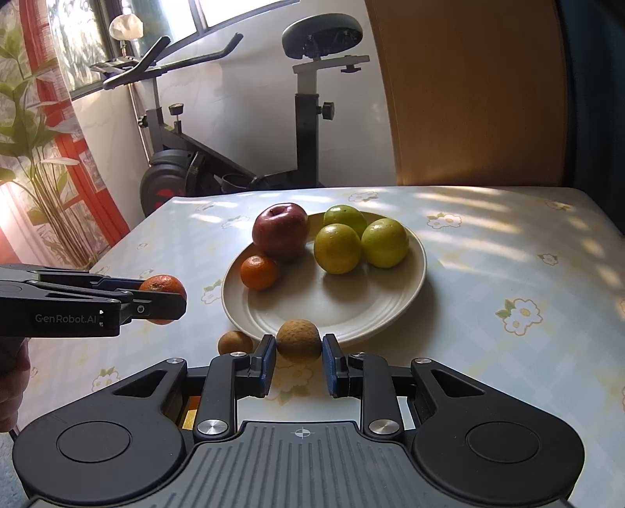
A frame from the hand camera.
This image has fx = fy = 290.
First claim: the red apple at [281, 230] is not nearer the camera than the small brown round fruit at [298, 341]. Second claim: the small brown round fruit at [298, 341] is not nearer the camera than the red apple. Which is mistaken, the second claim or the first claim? the second claim
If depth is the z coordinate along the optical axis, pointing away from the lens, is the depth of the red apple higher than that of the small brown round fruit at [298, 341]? yes
